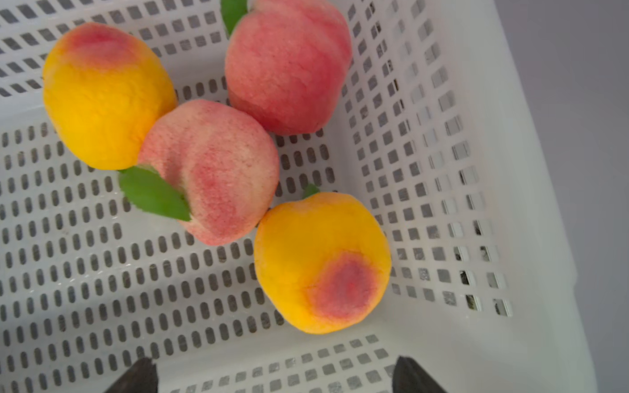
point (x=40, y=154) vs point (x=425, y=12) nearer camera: Point (x=425, y=12)
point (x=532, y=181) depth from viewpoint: 12.7 centimetres
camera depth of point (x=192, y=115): 14.2 centimetres
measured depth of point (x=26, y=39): 15.3 centimetres
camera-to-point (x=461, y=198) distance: 14.7 centimetres
